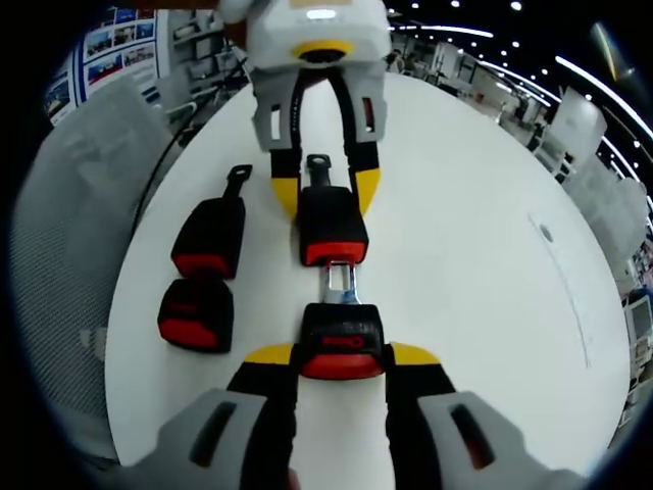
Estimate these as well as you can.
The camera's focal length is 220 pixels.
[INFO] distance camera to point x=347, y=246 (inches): 6.0
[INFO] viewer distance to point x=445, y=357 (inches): 5.2
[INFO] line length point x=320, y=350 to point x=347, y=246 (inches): 3.0
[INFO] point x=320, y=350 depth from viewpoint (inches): 4.1
